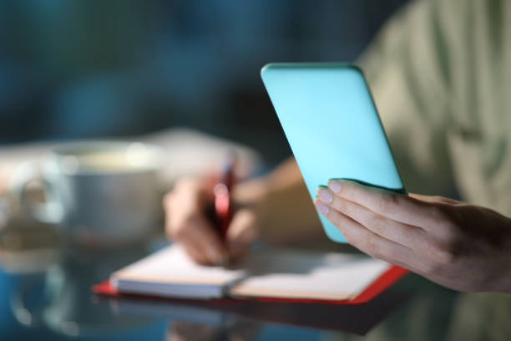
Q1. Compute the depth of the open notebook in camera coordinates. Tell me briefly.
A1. About 77.0 centimetres.

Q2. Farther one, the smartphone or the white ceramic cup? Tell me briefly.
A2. It's the white ceramic cup.

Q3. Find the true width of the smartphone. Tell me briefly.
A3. I'd estimate 6.5 centimetres.

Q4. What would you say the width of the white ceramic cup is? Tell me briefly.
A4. 10.3 centimetres wide.

